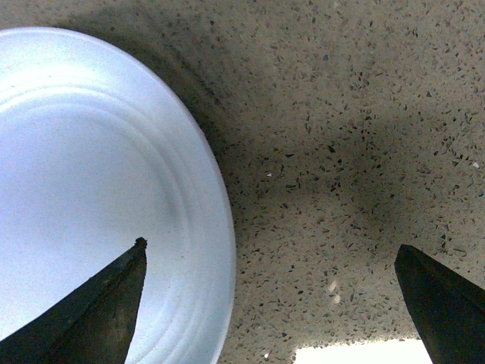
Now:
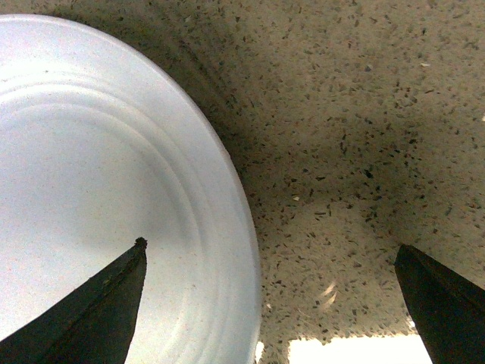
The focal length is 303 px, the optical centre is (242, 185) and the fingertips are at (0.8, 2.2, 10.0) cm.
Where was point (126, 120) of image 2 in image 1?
[123, 117]
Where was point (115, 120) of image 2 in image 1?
[112, 117]
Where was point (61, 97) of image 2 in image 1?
[63, 98]
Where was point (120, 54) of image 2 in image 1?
[115, 58]
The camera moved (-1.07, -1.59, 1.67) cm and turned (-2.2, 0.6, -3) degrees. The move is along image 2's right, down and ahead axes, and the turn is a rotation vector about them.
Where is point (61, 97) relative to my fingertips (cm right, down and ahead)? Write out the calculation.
Same point in image 1: (63, 98)
Lens distortion: small
Corrected for the turn = (63, 98) rotated by (2.2, -0.6, 3) degrees = (62, 75)
Shift in y = 75 - 97 = -22 px
Pixels from centre = 75 - 185 = -110 px
Depth = (focal length · move down - pixels from centre · move ahead) / shift = (303 · (-1.59) - (-110) · 1.67) / (-22) = (-481.77 - (-183.7)) / (-22) = -298.07 / (-22) = 13.5 cm
Right of the camera ≈ -8.2 cm
Down from the camera ≈ -4.0 cm
From the fingertips = (right, down, depth) - fingertips = (-8.2, -4.0, 13.5) - (0.8, 2.2, 10.0) = (-9.0, -6.2, 3.5) cm
Between the fingers? no
